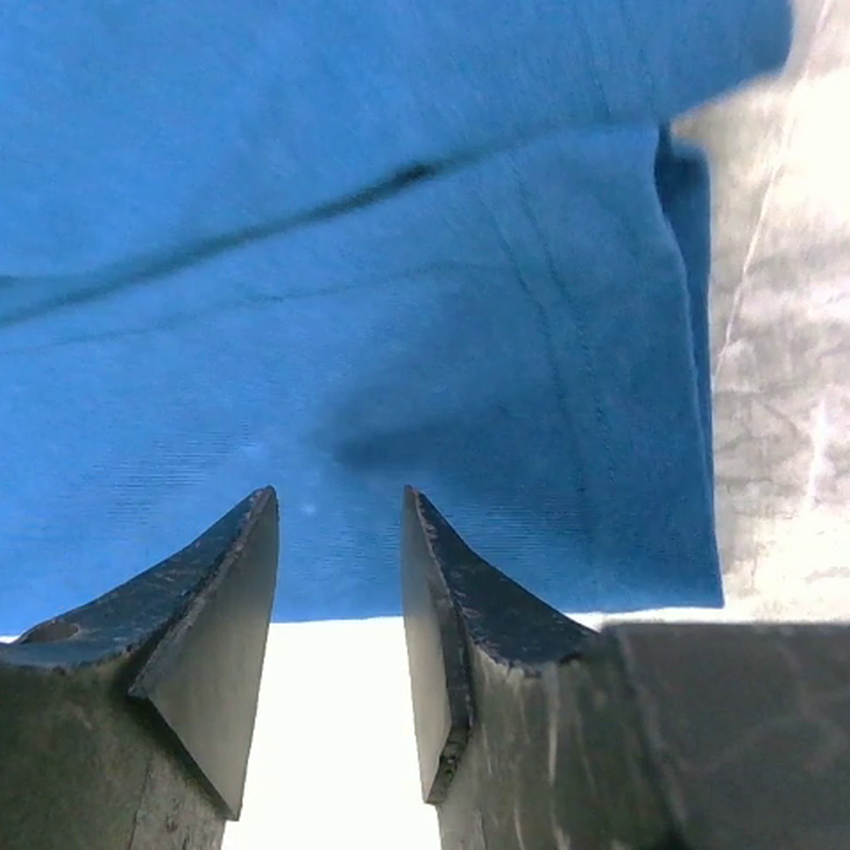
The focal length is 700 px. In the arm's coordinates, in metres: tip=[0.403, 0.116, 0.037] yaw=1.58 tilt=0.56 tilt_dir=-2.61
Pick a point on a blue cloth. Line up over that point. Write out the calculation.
Blue cloth: at (131, 264)
Where the gripper would land: (361, 472)
Gap right in the image ≈ -0.051 m
Gap up in the image ≈ 0.047 m
Image right, in the arm's axes = (cos(yaw), sin(yaw)) = (cos(1.58), sin(1.58)) = (-0.009, 1.000)
Image up, in the arm's axes = (-sin(yaw), cos(yaw)) = (-1.000, -0.009)
Move = gap right × image right + gap up × image up = -0.051 × (-0.009, 1.000) + 0.047 × (-1.000, -0.009) = (-0.047, -0.051) m
New position = tip + move = (0.403, 0.116) + (-0.047, -0.051) = (0.356, 0.065) m
Length of the move = √((-0.047)² + (-0.051)²) = 0.069 m
Lined up already (within 0.02 m)? 0.069 ≥ 0.02, so no
